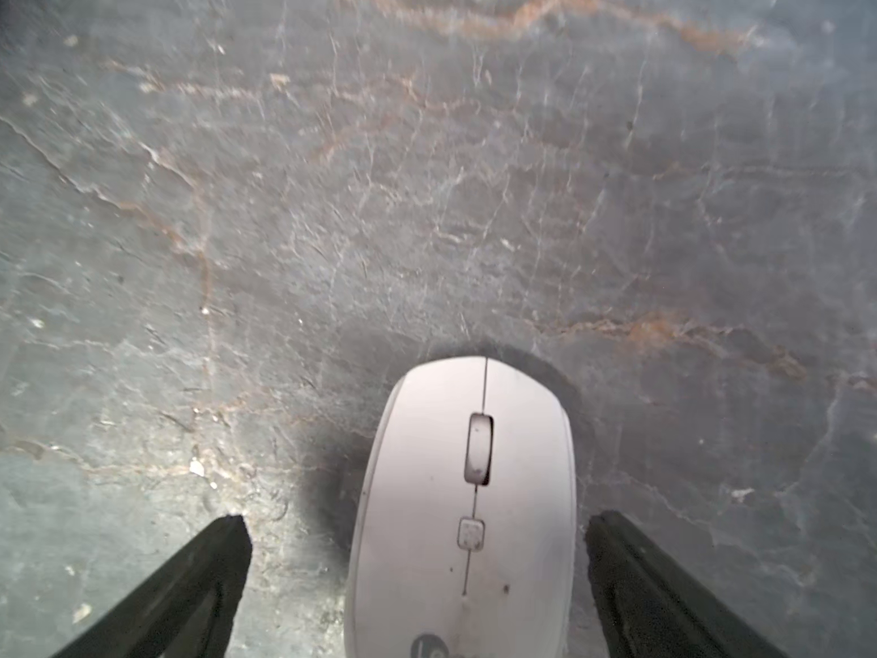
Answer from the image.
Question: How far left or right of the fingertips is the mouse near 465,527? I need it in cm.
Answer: About 1.1 cm right.

